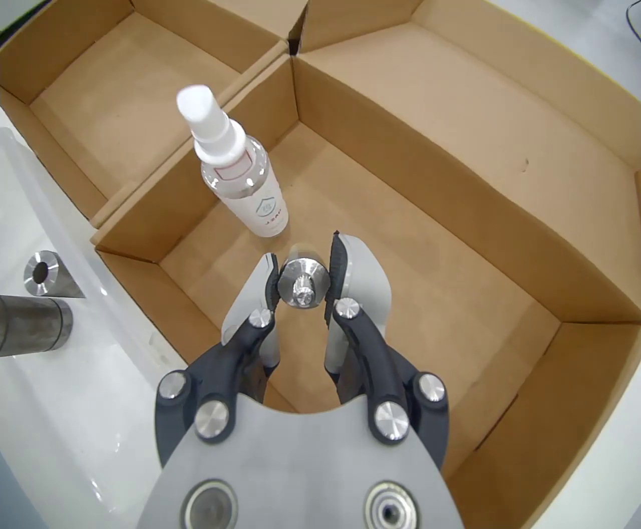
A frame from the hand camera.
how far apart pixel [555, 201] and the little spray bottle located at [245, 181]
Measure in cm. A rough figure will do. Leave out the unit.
21
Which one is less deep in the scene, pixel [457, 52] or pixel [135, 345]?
pixel [135, 345]
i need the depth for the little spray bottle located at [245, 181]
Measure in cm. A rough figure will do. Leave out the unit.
13
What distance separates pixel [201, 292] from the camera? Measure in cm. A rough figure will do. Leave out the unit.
22
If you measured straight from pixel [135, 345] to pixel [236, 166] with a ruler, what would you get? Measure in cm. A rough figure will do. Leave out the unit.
11
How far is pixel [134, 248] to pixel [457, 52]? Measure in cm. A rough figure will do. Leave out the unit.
38
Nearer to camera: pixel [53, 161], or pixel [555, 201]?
pixel [555, 201]
